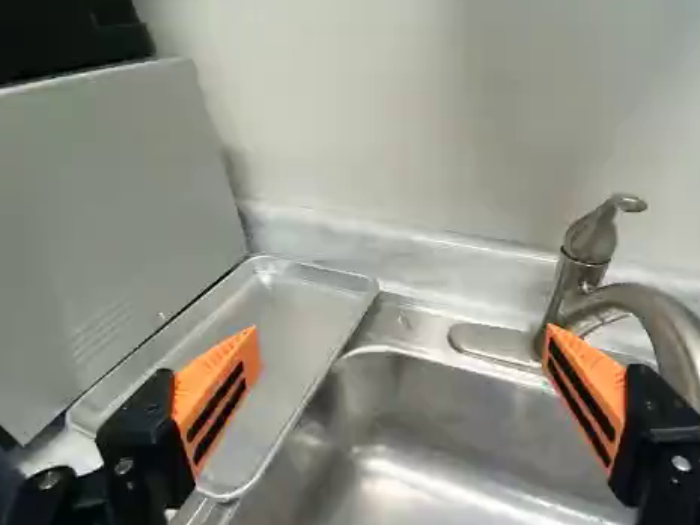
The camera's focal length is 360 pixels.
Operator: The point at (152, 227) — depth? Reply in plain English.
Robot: That's 448mm.
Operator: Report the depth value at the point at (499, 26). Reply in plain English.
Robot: The camera is 347mm from the point at (499, 26).
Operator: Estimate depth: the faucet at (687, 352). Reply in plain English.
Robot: Roughly 184mm from the viewpoint.
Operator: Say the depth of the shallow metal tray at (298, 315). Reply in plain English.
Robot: About 523mm from the camera.
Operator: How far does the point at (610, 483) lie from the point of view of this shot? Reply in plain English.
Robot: The camera is 114mm from the point at (610, 483).
